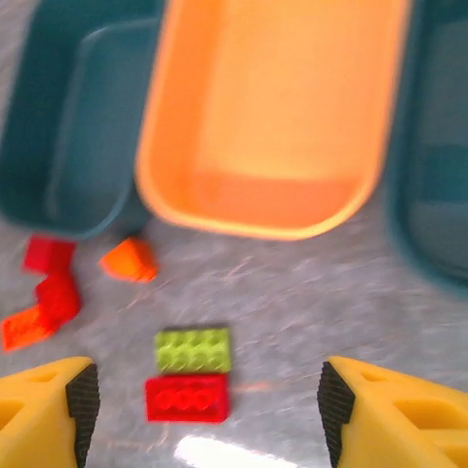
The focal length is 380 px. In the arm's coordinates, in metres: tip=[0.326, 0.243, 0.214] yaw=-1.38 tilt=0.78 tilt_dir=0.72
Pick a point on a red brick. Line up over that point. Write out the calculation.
Red brick: pixel (186, 399)
Spot straight below the gripper: (335, 329)
Error right in the picture ~ -0.109 m
Error up in the picture ~ -0.052 m
Picture right, in the arm's axes = (cos(yaw), sin(yaw)) = (cos(-1.38), sin(-1.38)) = (0.190, -0.982)
Picture up, in the arm's axes = (-sin(yaw), cos(yaw)) = (0.982, 0.190)
Move = error right * picture right + error up * picture up = -0.109 * (0.190, -0.982) + (-0.052) * (0.982, 0.190) = (-0.072, 0.097) m
Target = tip + move = (0.326, 0.243) + (-0.072, 0.097) = (0.254, 0.340) m
Length of the move = sqrt((-0.072)**2 + 0.097**2) = 0.121 m
Already lined up (within 0.02 m)? 0.121 >= 0.02, so no
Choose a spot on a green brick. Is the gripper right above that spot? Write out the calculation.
Green brick: pixel (193, 349)
Spot straight below the gripper: (335, 329)
Error right in the picture ~ -0.107 m
Error up in the picture ~ -0.017 m
Picture right, in the arm's axes = (cos(yaw), sin(yaw)) = (cos(-1.38), sin(-1.38)) = (0.190, -0.982)
Picture up, in the arm's axes = (-sin(yaw), cos(yaw)) = (0.982, 0.190)
Move = error right * picture right + error up * picture up = -0.107 * (0.190, -0.982) + (-0.017) * (0.982, 0.190) = (-0.037, 0.102) m
Target = tip + move = (0.326, 0.243) + (-0.037, 0.102) = (0.289, 0.345) m
Length of the move = sqrt((-0.037)**2 + 0.102**2) = 0.109 m
Lined up (within 0.02 m)? 0.109 >= 0.02, so no
